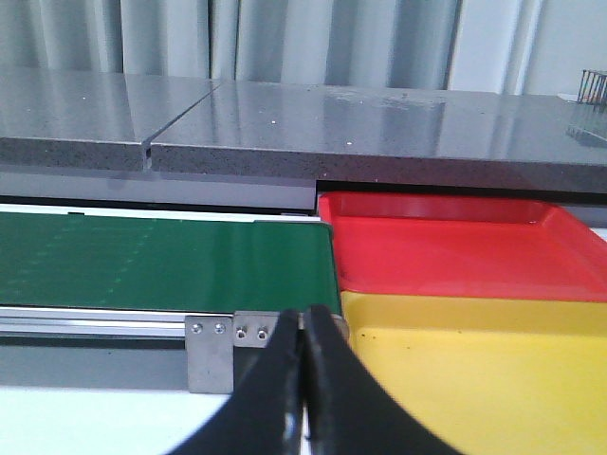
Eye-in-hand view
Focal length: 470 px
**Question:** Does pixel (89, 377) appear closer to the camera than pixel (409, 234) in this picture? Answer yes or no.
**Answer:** yes

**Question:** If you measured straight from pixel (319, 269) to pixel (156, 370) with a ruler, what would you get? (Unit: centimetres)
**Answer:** 15.0

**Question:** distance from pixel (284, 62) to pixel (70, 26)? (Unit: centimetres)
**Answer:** 53.1

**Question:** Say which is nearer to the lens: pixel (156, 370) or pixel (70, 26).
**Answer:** pixel (156, 370)

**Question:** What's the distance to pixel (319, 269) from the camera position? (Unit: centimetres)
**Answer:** 38.1

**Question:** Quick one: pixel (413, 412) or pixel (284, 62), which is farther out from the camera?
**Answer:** pixel (284, 62)

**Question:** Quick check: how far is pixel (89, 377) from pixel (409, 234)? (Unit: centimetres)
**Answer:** 40.0

